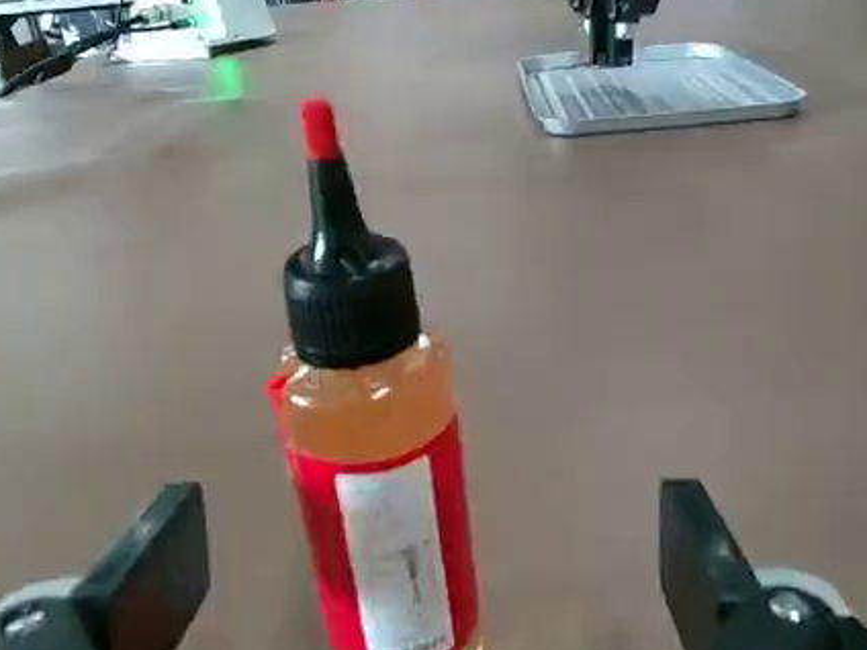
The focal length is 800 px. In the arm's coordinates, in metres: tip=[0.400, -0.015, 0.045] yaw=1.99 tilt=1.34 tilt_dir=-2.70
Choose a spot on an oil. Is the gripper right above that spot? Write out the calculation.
Oil: pixel (373, 485)
Where the gripper would land: (440, 485)
Error right in the picture ≈ -0.009 m
Error up in the picture ≈ -0.018 m
Picture right, in the arm's axes = (cos(yaw), sin(yaw)) = (cos(1.99), sin(1.99)) = (-0.407, 0.913)
Picture up, in the arm's axes = (-sin(yaw), cos(yaw)) = (-0.913, -0.407)
Move = error right × picture right + error up × picture up = -0.009 × (-0.407, 0.913) + (-0.018) × (-0.913, -0.407) = (0.020, -0.001) m
Target = tip + move = (0.400, -0.015) + (0.020, -0.001) = (0.420, -0.016) m
Distance to move = √(0.020² + (-0.001)²) = 0.02002 m
Lined up (within 0.02 m)? 0.02002 ≥ 0.02, so no
